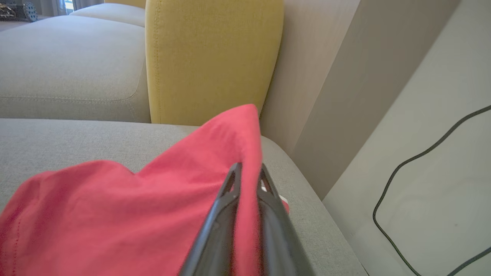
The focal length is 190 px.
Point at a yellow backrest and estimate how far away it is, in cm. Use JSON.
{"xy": [213, 37], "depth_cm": 38.5}
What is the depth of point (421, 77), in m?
0.40
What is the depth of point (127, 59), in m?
0.65
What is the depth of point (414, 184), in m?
0.40
